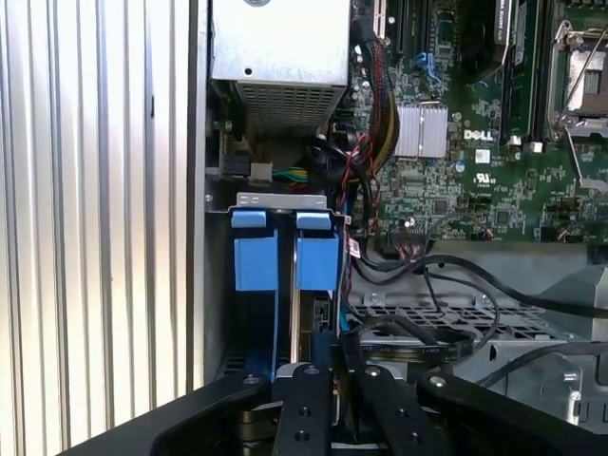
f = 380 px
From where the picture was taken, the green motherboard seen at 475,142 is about 0.328 metres away.
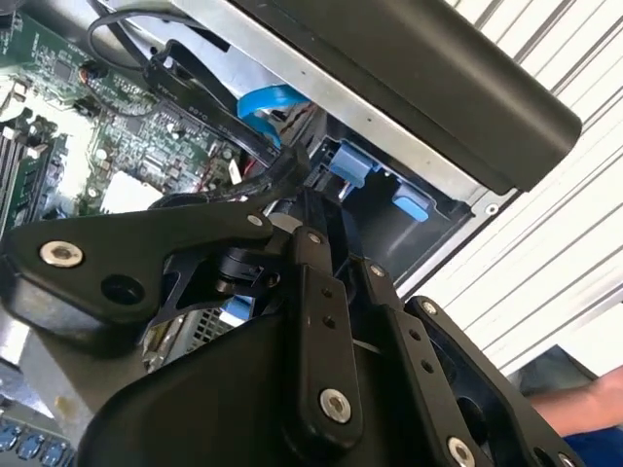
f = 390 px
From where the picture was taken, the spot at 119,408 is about 0.057 metres away.
